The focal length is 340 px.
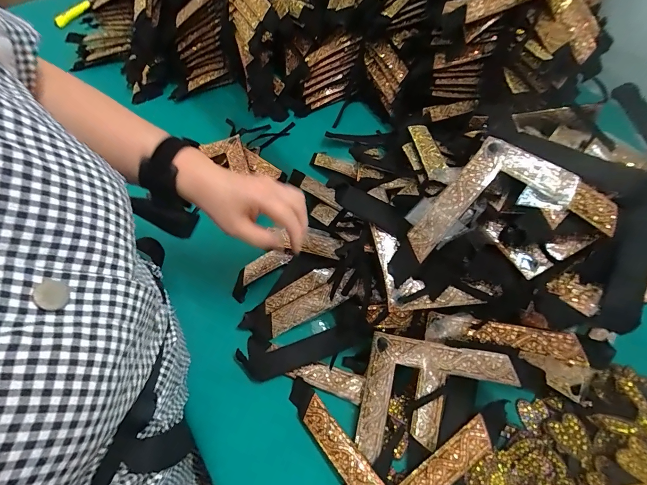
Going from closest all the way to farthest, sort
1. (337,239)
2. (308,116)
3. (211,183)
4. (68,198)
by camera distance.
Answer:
(68,198)
(211,183)
(337,239)
(308,116)

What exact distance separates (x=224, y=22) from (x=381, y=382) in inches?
26.09

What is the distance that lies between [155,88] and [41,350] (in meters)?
0.696

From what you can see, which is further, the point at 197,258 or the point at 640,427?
the point at 197,258

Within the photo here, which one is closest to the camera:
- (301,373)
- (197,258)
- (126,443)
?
(126,443)

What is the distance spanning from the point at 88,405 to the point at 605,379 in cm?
50.6

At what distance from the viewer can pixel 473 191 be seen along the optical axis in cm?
34.6

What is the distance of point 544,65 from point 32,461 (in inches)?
26.95

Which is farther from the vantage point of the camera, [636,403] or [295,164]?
[295,164]

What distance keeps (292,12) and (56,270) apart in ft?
2.196

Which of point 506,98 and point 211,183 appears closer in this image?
point 211,183

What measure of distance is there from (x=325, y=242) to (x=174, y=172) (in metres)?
0.210

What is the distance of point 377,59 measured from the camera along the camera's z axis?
2.057 feet

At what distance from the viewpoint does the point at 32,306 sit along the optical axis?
0.511 feet

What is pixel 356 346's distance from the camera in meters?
0.430

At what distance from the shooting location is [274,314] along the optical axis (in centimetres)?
44.6

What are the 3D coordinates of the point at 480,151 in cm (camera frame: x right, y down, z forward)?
(16.5, -9.5, 35.9)

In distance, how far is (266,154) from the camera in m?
0.613

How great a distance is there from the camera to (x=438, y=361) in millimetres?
362

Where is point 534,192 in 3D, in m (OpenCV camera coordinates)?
(0.208, -0.049, 0.335)

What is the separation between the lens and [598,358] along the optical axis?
32.5cm

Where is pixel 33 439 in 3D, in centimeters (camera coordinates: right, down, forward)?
(-11.5, 7.8, 13.5)

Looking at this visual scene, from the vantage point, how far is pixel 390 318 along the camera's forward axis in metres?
0.393
